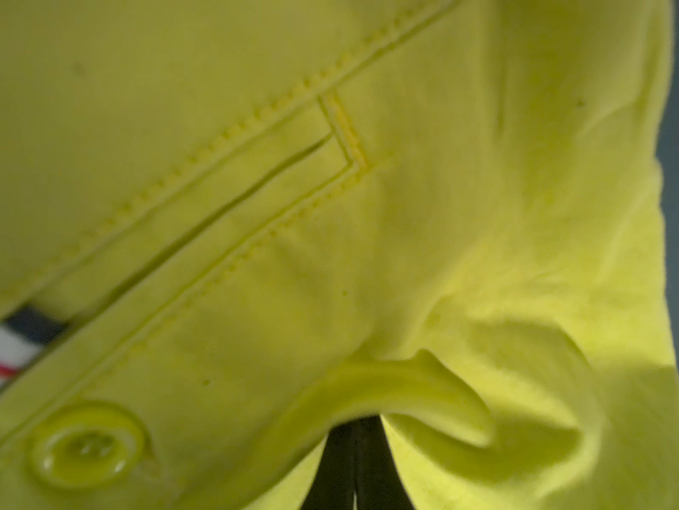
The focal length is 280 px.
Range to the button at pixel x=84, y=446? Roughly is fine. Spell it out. seven centimetres
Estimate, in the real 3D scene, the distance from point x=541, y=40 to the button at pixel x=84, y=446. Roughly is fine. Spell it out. fourteen centimetres
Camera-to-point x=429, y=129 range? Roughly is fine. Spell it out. seven centimetres
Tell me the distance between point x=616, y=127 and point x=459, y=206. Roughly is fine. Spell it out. five centimetres
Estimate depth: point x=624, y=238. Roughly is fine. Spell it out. nine centimetres
